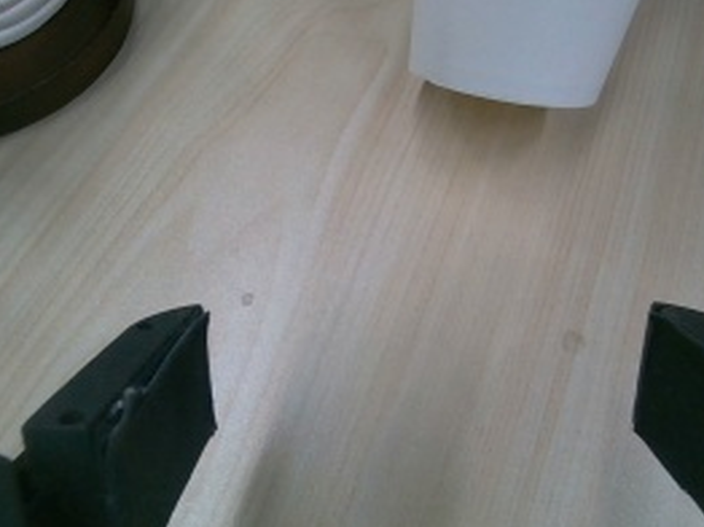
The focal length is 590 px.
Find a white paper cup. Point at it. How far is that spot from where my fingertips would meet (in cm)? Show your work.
Where the fingertips would meet: pixel (418, 340), depth ≈ 11.4 cm
White paper cup: pixel (517, 38), depth ≈ 14.0 cm
Forward = object depth - fingertip depth = 14.0 - 11.4 = 2.6 cm
Right of the fingertips ≈ 2.6 cm
Down from the fingertips ≈ -7.0 cm
Distance = √(forward² + right² + down²) = √(2.6² + 2.6² + (-7.0)²) = 7.9 cm
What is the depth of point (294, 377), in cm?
14.2
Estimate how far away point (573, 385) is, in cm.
14.7
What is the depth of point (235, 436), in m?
0.136
